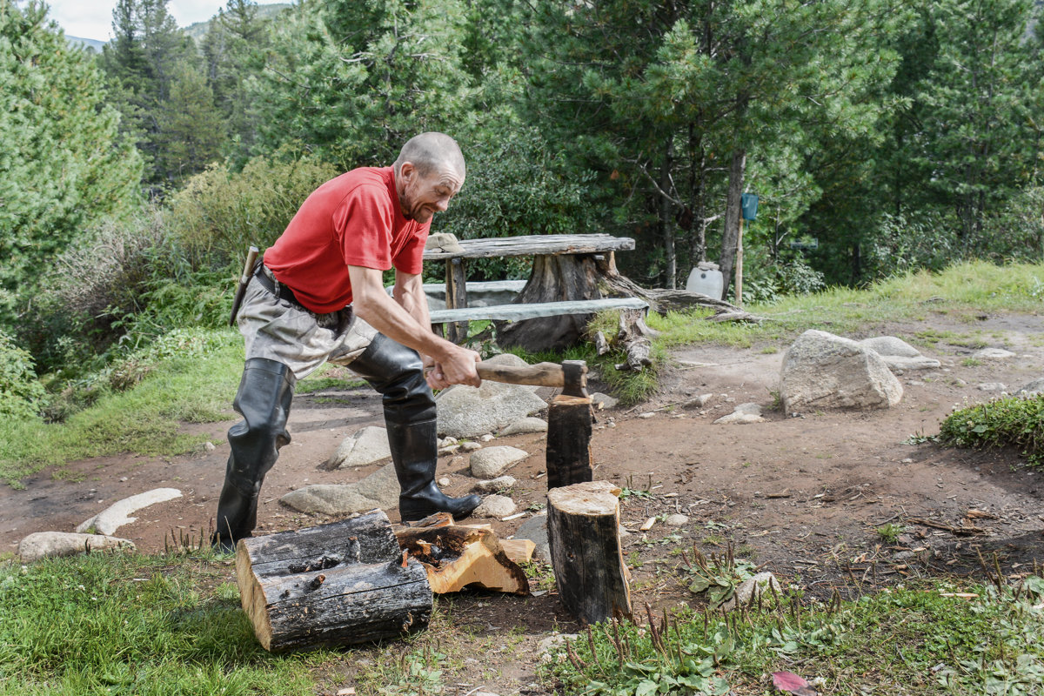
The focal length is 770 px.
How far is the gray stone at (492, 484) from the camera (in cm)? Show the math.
Edge pixels: (474, 488), (515, 479)
True size ≈ 25.4 cm
Size in the image = √((515 - 474)² + (488 - 479)²) = 42 px
Depth = focal length × true size / size in the image = 770 × 25.4 / 42 = 465.7 cm
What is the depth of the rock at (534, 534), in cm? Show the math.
Edge pixels: (544, 513), (544, 561)
True size ≈ 23.6 cm
Size in the image = 561 - 513 = 48 px
Depth = focal length × true size / size in the image = 770 × 23.6 / 48 = 378.6 cm
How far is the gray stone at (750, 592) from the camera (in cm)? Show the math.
Edge pixels: (722, 604), (779, 583)
True size ≈ 21.6 cm
Size in the image = √((779 - 722)² + (604 - 583)²) = 61 px
Depth = focal length × true size / size in the image = 770 × 21.6 / 61 = 272.7 cm
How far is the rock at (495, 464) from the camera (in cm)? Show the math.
Edge pixels: (470, 470), (528, 454)
True size ≈ 38.6 cm
Size in the image = √((528 - 470)² + (470 - 454)²) = 60 px
Depth = focal length × true size / size in the image = 770 × 38.6 / 60 = 495.4 cm
